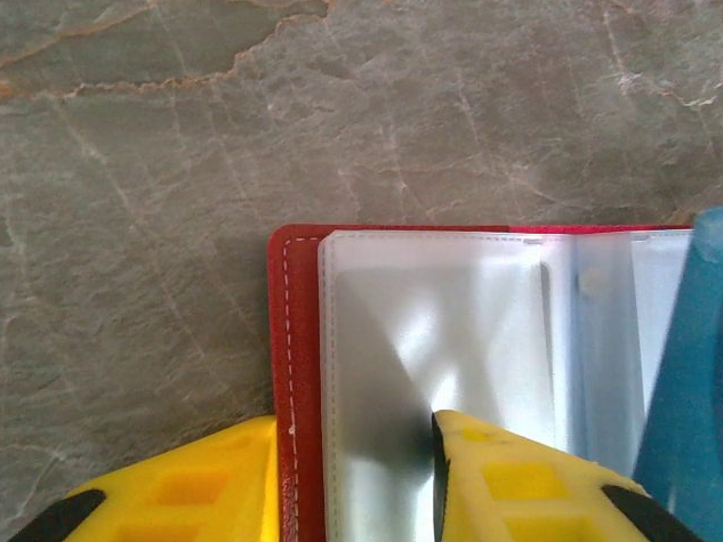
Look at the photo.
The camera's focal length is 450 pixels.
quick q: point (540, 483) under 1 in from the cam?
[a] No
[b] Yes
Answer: [a]
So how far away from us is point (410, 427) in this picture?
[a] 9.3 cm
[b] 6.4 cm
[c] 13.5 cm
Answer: [a]
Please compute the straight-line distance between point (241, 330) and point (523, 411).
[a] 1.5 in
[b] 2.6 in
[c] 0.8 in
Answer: [b]
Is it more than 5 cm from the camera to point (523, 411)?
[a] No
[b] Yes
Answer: [b]
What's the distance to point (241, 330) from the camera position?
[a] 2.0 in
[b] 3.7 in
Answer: [b]
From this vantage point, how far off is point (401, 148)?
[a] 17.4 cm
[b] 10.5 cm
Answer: [b]
